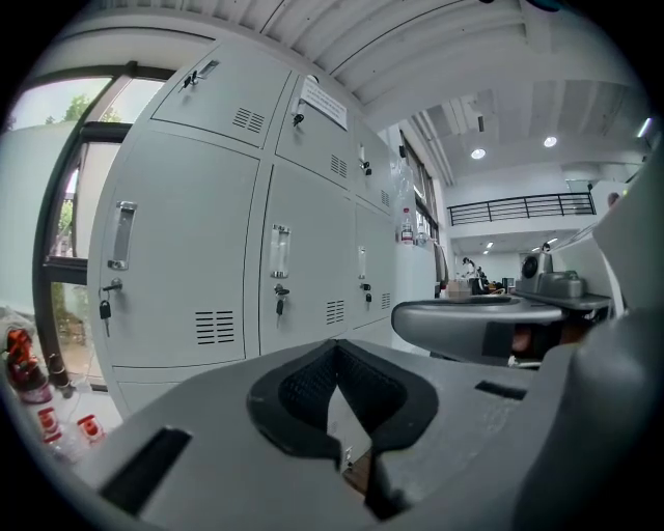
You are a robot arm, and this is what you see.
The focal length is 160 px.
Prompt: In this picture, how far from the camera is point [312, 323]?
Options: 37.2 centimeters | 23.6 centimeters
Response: 37.2 centimeters

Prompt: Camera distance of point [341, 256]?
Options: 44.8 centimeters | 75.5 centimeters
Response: 44.8 centimeters

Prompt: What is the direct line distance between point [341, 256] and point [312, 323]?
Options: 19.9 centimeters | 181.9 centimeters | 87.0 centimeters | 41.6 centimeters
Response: 19.9 centimeters

